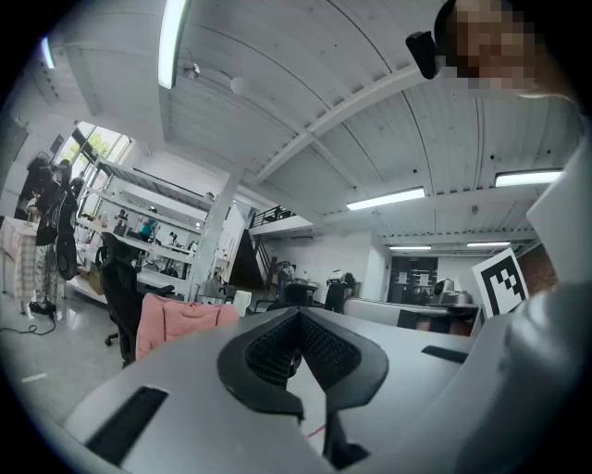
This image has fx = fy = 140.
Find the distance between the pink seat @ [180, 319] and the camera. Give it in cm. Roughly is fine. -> 63 cm
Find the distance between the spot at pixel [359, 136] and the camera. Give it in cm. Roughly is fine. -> 141 cm
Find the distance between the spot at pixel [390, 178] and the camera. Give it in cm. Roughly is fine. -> 186 cm
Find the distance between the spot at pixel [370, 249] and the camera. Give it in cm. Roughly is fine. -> 375 cm
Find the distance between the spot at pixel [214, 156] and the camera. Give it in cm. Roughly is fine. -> 218 cm
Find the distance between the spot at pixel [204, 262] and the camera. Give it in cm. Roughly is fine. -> 200 cm
